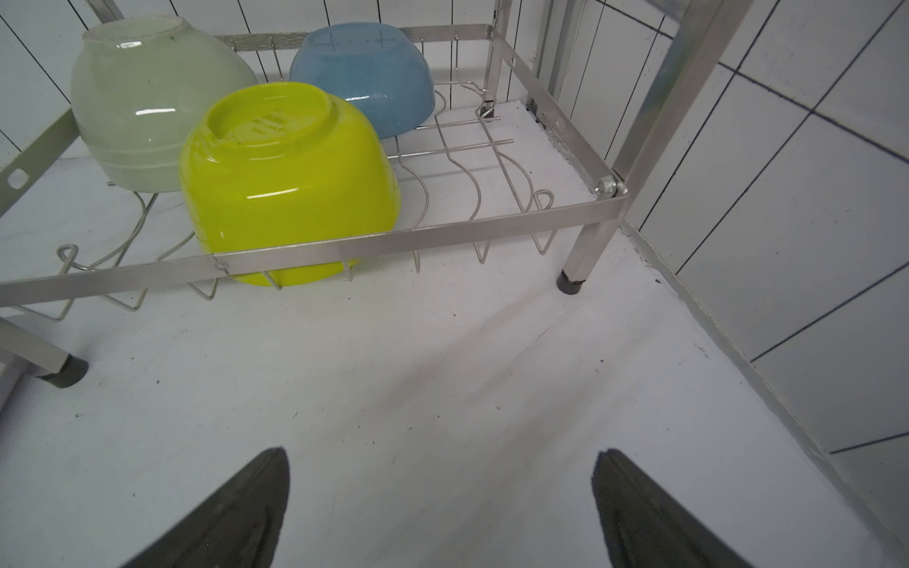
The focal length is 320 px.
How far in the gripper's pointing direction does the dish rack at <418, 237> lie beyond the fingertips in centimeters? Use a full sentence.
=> To be level with the dish rack at <418, 237>, the gripper must still advance 7.1cm.
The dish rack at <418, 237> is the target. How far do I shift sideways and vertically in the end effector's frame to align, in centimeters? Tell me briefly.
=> Move 1.3cm left and 4.2cm up.
